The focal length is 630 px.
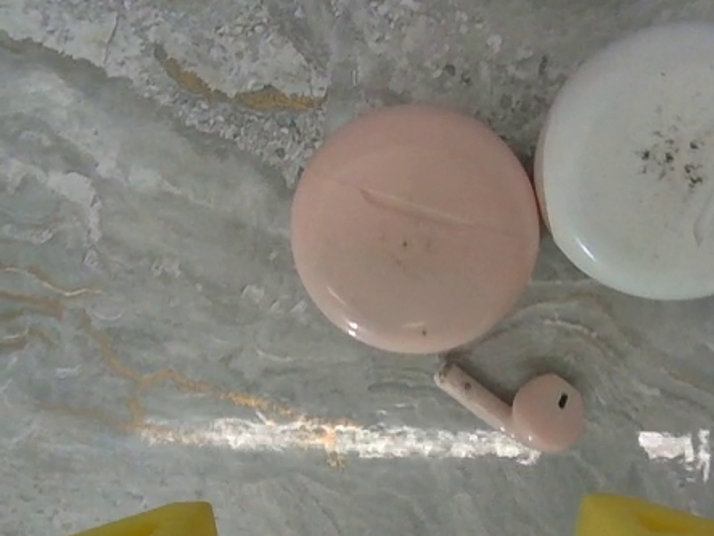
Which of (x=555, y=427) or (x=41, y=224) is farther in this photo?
(x=41, y=224)

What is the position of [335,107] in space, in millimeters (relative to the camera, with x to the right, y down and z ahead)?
(-5, -34, 136)

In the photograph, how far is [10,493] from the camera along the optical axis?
0.595 ft

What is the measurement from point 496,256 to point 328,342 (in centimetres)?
4.7

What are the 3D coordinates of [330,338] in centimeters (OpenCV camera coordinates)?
(-0.6, 1.7, 14.8)

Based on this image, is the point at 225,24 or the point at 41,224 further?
the point at 41,224

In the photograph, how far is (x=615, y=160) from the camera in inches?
4.21

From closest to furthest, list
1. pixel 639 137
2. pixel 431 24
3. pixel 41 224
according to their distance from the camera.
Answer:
1. pixel 639 137
2. pixel 431 24
3. pixel 41 224

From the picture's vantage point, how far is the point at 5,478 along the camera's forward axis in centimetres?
18.1

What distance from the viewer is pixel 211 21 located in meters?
0.138

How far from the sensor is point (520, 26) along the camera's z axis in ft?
0.407

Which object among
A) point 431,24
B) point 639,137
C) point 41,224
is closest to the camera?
point 639,137

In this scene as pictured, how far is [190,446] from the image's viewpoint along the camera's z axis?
164 millimetres

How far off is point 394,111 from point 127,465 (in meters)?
0.117

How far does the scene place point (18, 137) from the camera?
15.5 cm

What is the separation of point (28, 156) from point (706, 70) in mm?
147

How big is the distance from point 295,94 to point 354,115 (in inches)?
0.54

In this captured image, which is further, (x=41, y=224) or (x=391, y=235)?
(x=41, y=224)

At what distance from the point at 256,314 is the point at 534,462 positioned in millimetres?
74

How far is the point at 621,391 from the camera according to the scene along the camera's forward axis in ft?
0.444

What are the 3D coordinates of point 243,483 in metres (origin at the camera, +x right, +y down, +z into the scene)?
(-0.029, 0.056, 0.163)

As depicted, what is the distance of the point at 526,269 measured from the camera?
0.410ft

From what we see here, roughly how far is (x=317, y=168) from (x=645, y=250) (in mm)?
64
